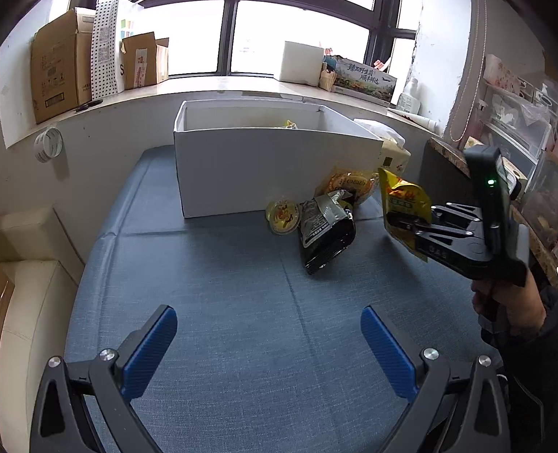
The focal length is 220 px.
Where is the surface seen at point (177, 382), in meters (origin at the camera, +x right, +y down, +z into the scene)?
(-0.082, 0.126, 0.134)

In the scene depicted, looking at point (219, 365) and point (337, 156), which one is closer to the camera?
point (219, 365)

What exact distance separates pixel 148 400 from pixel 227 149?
262 mm

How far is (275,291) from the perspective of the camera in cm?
21.9

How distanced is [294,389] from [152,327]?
0.133 metres

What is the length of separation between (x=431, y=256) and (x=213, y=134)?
252 millimetres

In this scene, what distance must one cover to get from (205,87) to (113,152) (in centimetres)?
28.0

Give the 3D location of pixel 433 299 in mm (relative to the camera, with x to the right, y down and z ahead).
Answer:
(210, 93, 236)

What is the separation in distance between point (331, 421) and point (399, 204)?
229 millimetres

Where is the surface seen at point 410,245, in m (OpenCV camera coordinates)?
(0.166, 0.022, 0.244)

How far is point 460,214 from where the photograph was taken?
200 millimetres

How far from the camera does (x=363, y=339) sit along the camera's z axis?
0.624 feet

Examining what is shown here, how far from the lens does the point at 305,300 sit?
217 mm

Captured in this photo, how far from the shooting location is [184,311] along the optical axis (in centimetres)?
18.5

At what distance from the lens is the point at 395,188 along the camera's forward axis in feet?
0.725

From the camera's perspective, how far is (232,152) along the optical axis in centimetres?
24.0

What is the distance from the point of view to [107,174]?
1.471 ft

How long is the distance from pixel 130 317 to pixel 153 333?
13.4 centimetres

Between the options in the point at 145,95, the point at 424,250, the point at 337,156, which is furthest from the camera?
the point at 145,95

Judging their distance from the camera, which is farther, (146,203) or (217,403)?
(146,203)

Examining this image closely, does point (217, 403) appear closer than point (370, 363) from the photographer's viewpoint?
Yes

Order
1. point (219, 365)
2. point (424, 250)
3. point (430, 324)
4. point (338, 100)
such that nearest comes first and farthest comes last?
point (219, 365) → point (424, 250) → point (430, 324) → point (338, 100)

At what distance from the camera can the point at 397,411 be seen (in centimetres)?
13.0
